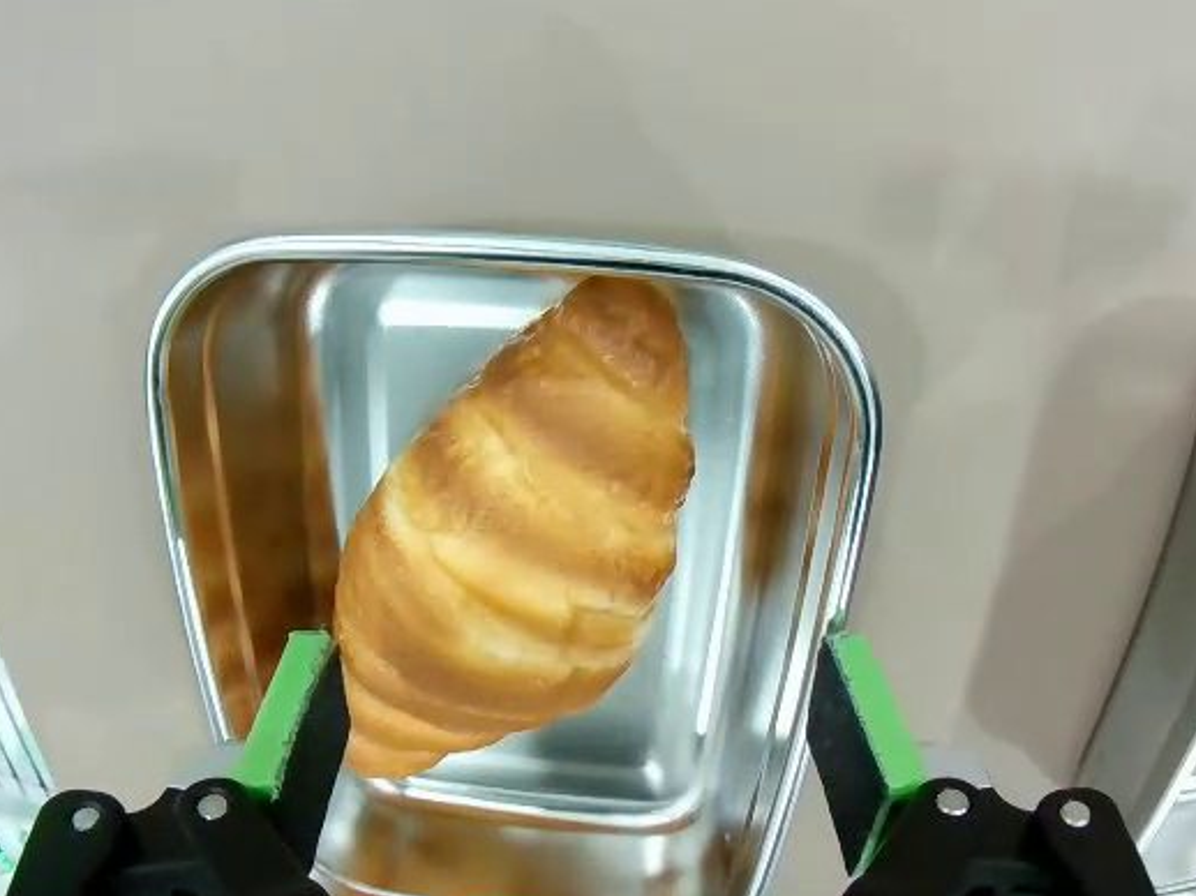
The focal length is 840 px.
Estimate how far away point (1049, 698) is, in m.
0.208
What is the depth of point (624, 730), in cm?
22.1
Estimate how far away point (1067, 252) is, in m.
0.166
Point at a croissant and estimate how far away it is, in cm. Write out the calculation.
Position in the image: (520, 516)
Edges: (415, 440), (635, 653)
Size in the image = √((635 - 415)² + (653 - 440)²) = 306 px
Actual size ≈ 6.2 cm
Distance = focal length × actual size / size in the image = 840 × 6.2 / 306 = 17.0 cm
